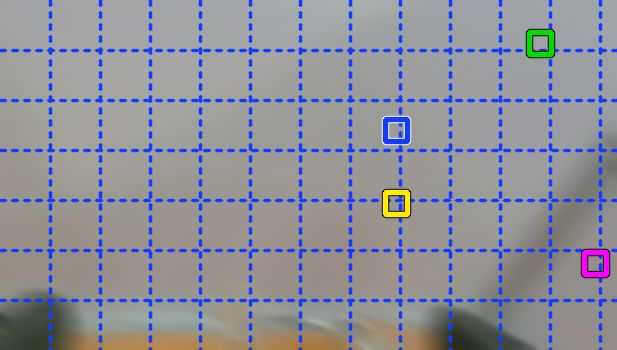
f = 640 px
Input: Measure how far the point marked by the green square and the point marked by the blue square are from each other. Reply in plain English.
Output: Measured in 3D, the distance from the point marked by the green square to the point marked by the blue square is 202 mm.
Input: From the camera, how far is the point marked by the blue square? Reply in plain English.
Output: The camera is separated from the point marked by the blue square by 792 mm.
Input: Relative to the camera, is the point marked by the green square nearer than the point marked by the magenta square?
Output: yep
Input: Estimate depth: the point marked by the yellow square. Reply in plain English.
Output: Measured from the camera, the point marked by the yellow square is 867 mm away.
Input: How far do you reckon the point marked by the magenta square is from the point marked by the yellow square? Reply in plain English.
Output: The segment joining the point marked by the magenta square and the point marked by the yellow square has a length of 341 mm.
